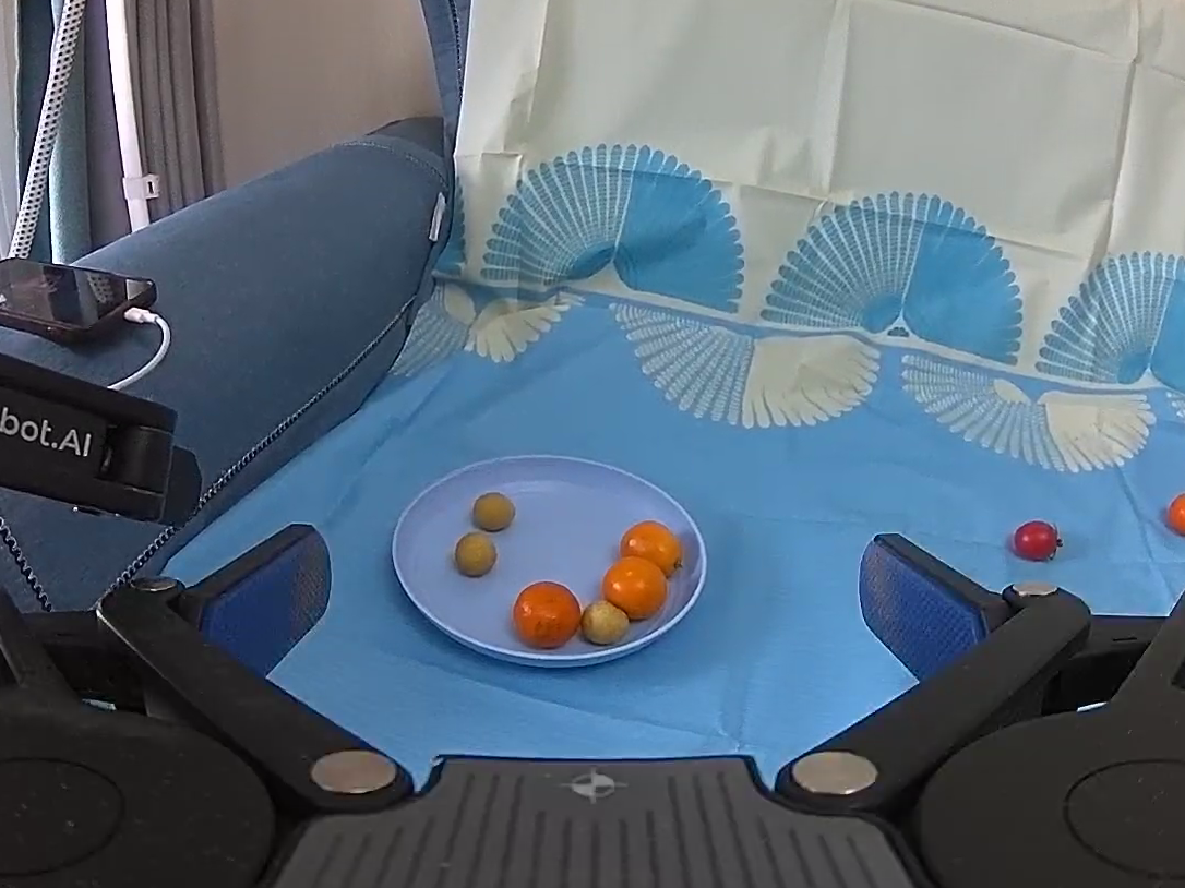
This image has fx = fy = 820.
If you stuck a marker halfway between the dark phone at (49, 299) and the tomato at (649, 540), which side of the marker would the dark phone be on, left or right?

left

If the tomato at (649, 540) had been mistakenly moved to exactly where the dark phone is, which way would it need to go back in the image, right or left?

right

